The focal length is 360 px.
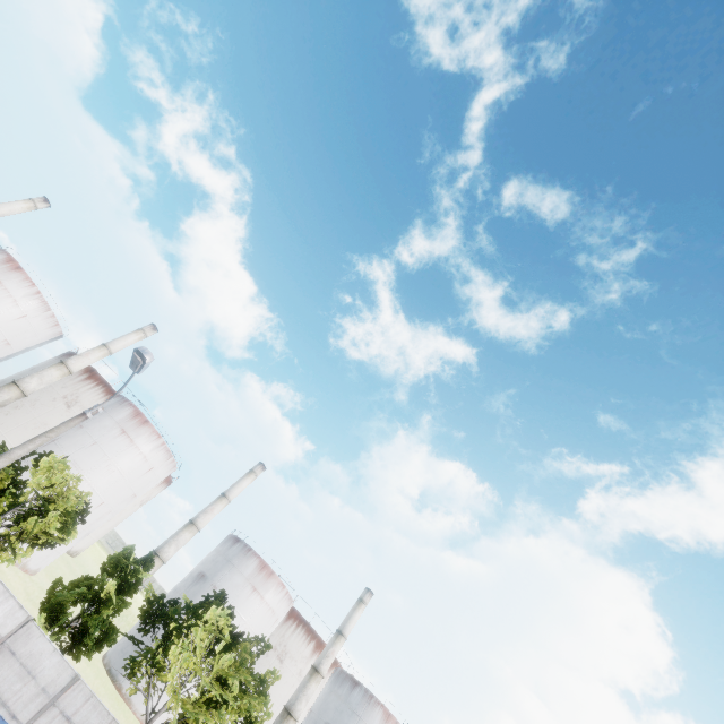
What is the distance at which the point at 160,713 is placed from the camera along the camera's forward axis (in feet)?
61.7

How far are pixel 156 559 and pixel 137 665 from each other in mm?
26915

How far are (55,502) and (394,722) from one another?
51318mm

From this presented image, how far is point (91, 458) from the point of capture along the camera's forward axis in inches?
1634

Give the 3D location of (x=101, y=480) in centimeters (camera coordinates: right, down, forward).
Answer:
(-3003, 1361, 4169)

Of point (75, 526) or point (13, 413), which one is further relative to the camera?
point (13, 413)

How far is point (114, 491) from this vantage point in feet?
141

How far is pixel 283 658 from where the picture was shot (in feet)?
241

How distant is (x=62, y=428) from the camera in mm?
9859

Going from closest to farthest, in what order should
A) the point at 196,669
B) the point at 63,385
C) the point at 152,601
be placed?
the point at 196,669, the point at 152,601, the point at 63,385

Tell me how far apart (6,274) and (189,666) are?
166ft

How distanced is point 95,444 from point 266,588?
26.9 m

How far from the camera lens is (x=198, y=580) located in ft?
146

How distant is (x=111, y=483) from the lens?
139 feet

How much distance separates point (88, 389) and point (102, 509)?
4505 centimetres

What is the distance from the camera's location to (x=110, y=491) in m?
42.5

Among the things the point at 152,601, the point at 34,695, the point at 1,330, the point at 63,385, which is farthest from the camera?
the point at 63,385

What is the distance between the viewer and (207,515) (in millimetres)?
46531

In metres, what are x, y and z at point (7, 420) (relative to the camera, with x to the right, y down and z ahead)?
(-66.99, 11.00, 68.38)

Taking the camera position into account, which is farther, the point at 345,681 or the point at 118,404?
the point at 345,681

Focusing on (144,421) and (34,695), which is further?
(144,421)

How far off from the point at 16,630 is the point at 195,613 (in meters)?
8.15

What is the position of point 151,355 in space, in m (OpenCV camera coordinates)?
(-5.59, -0.16, 9.59)
